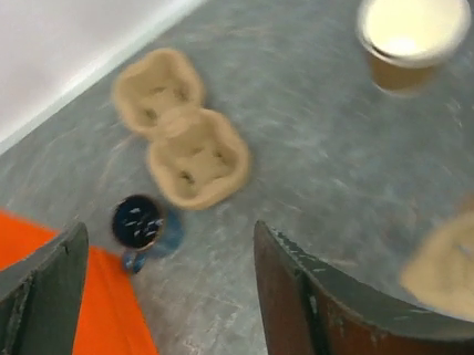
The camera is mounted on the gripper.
Relative to my fingers, the dark blue mug is on my left.
Looking down the gripper's axis, the fingertips are behind the dark blue mug by 18.4 cm.
